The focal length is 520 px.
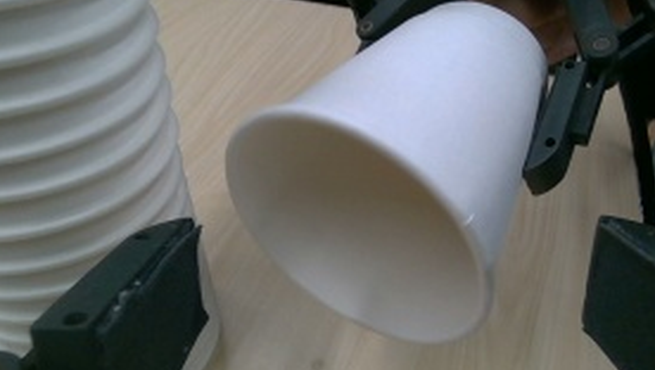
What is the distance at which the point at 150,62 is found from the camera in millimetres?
151

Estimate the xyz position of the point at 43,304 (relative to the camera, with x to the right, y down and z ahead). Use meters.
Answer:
(-0.087, 0.037, 0.158)

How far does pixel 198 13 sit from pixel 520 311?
16.95 inches

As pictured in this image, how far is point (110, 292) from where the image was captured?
0.233 ft

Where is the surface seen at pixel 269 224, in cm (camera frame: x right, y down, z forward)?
(-1.6, 1.1, 14.3)

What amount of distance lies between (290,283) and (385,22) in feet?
0.448

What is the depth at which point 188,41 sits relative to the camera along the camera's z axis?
1.573 feet

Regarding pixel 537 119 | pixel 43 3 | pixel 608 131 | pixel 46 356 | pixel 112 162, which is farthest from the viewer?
pixel 608 131

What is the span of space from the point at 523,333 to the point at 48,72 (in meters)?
0.224

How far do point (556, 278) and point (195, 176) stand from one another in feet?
0.730

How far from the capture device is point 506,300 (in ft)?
0.848

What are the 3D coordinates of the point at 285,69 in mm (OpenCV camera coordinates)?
(-35, -97, 441)

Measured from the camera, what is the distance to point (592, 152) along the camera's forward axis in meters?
0.359

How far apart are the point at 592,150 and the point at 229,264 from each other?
26.5cm

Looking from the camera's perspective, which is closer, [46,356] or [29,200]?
[46,356]

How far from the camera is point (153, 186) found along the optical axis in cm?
16.3

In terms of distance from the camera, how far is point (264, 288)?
0.863 ft

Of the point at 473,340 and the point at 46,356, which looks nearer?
the point at 46,356

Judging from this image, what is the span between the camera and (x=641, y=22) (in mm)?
160

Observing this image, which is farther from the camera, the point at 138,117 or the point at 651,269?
the point at 138,117

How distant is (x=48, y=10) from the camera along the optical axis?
117mm

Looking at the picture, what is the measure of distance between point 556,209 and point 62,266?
0.273 m

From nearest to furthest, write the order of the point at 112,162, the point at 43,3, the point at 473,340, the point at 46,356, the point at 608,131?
the point at 46,356 → the point at 43,3 → the point at 112,162 → the point at 473,340 → the point at 608,131
